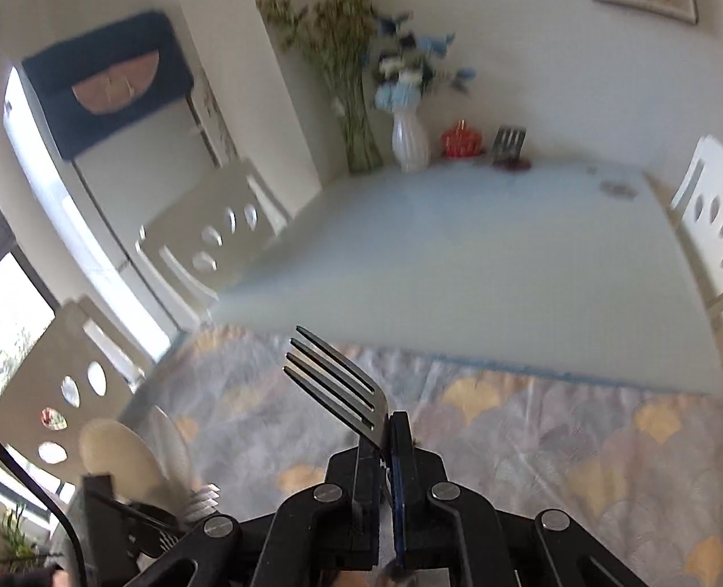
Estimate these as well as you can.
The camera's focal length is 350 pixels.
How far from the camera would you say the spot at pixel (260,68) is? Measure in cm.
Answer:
about 70.5 cm
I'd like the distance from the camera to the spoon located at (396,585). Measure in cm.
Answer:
about 20.4 cm
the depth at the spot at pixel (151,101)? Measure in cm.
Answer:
about 88.9 cm
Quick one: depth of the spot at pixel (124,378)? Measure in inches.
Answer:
about 21.8 in
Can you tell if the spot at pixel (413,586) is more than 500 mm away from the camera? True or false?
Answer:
false
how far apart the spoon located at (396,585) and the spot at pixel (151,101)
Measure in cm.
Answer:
about 133.7 cm
